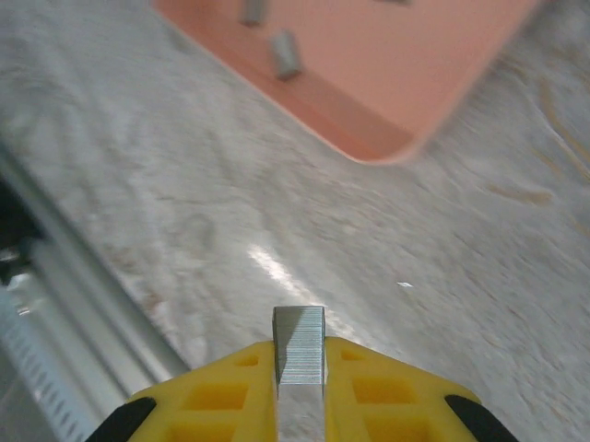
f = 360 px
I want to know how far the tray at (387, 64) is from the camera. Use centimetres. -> 18.1 cm, roughly.
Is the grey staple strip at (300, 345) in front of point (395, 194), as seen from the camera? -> yes
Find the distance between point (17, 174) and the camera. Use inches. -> Point (17, 174) sits about 13.3 in away.
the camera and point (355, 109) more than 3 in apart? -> yes
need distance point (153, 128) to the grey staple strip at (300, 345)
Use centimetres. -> About 22.2 cm apart.
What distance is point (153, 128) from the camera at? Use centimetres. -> 25.7 cm, roughly.
